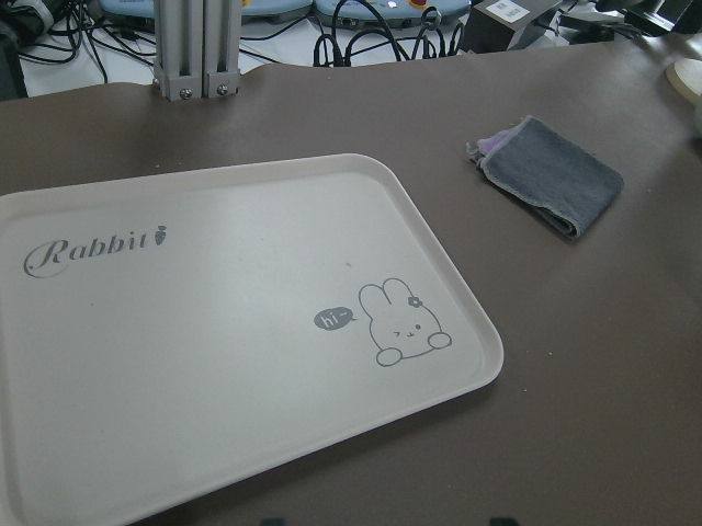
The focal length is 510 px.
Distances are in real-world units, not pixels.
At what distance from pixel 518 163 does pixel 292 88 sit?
231 mm

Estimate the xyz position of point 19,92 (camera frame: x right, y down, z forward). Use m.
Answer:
(-0.309, -0.162, 0.472)

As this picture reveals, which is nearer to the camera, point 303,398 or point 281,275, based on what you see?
point 303,398

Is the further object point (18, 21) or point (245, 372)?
point (18, 21)

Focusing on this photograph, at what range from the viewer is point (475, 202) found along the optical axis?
1.501ft

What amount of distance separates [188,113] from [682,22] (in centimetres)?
86.4

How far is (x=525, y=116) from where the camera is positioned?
1.805ft

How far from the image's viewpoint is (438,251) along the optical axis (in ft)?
1.311

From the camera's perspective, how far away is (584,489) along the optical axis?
31.5cm

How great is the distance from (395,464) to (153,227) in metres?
0.224

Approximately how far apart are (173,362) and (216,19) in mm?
270

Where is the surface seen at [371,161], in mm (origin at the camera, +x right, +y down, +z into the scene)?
(17, -90, 440)

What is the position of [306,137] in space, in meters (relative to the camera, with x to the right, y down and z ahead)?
(-0.040, -0.115, 0.456)

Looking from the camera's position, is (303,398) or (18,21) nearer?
(303,398)

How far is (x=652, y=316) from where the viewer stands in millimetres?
423

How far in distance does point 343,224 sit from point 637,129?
434 mm

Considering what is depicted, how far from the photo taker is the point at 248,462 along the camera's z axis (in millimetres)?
276

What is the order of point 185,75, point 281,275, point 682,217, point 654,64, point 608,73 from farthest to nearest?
point 654,64 → point 608,73 → point 682,217 → point 185,75 → point 281,275

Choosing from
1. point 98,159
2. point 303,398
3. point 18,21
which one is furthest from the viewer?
point 18,21

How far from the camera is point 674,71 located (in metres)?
0.734

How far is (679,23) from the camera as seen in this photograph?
856 millimetres

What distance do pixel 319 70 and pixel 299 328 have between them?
307mm

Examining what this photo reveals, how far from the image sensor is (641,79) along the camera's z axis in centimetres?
70.9
